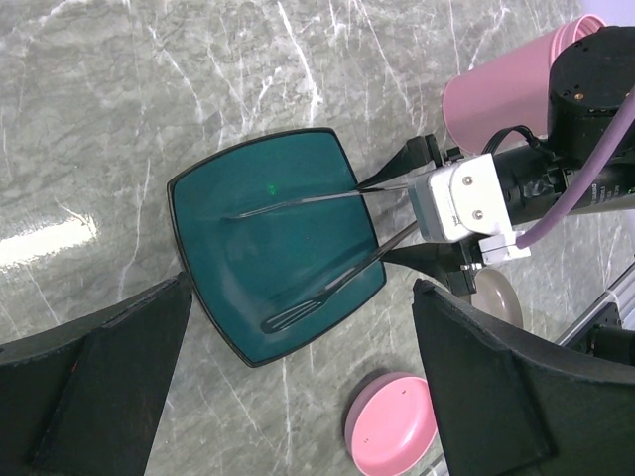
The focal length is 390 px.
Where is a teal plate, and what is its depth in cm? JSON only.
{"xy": [254, 267], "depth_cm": 33.7}
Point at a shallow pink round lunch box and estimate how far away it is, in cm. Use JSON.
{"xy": [391, 423], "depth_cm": 42.0}
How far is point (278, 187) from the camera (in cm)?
35.0
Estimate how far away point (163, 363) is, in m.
0.124
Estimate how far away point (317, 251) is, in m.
0.372
